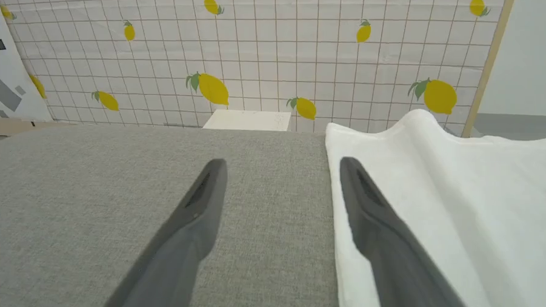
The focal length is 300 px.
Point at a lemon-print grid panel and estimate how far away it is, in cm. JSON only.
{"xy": [260, 30], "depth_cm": 72.8}
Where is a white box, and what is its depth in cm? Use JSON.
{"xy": [248, 120], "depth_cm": 81.6}
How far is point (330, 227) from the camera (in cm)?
19.1
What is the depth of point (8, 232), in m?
0.203
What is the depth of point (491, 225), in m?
0.184
